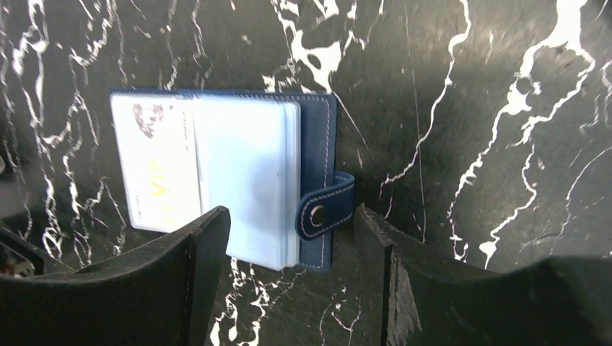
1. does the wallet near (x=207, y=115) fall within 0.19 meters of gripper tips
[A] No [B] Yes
B
